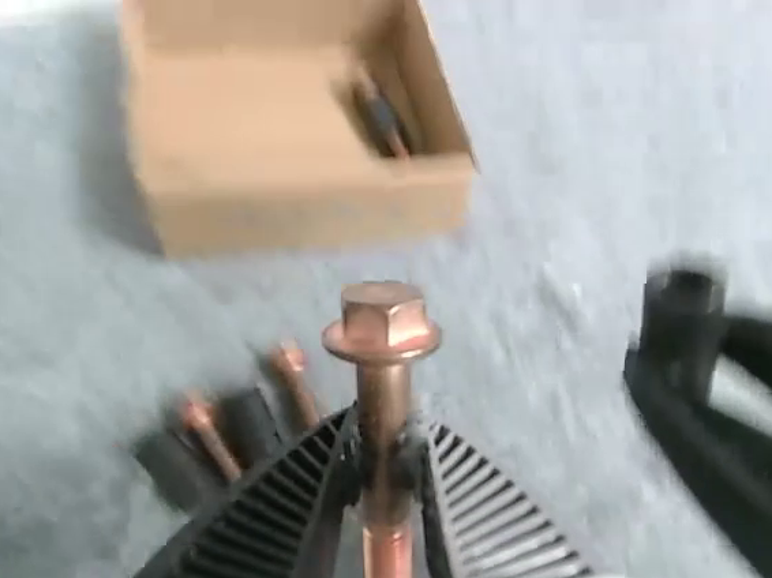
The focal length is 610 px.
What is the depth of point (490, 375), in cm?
29.4
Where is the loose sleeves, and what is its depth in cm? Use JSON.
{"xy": [228, 436], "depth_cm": 26.0}
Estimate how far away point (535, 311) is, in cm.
31.3
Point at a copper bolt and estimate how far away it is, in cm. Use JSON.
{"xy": [381, 396], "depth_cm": 11.2}
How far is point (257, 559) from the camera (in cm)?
8.6
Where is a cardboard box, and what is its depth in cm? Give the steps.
Location: (283, 176)
Endpoints: (128, 130), (458, 113)
Size in pixels = √((458 - 128)² + (130 - 113)²) = 330 px
Physical size ≈ 15.5 cm
Depth = focal length × physical size / size in pixels = 610 × 15.5 / 330 = 28.7 cm
